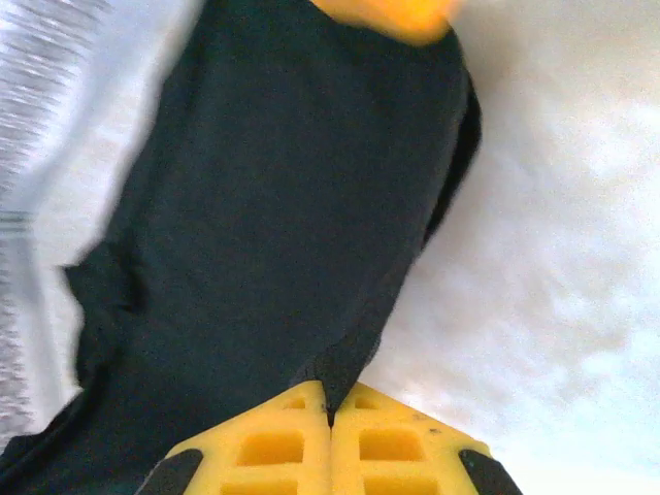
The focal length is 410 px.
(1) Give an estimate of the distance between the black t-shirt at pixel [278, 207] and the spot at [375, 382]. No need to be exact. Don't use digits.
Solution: one hundred forty-nine millimetres
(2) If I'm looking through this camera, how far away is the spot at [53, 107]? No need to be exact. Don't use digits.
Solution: five hundred forty-six millimetres
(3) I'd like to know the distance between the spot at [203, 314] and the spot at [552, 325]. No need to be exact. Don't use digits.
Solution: two hundred ninety-six millimetres
